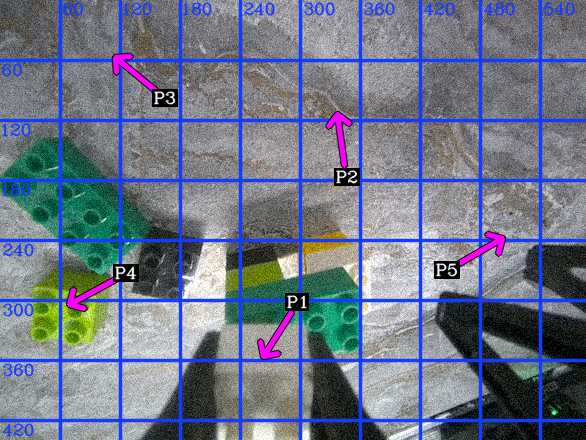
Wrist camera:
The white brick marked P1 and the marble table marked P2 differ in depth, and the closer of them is the white brick.
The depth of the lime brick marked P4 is 124 millimetres.
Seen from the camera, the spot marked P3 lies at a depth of 112 millimetres.
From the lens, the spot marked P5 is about 209 millimetres away.
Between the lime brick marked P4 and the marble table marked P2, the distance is 182 millimetres.
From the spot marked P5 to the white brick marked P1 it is 214 millimetres.
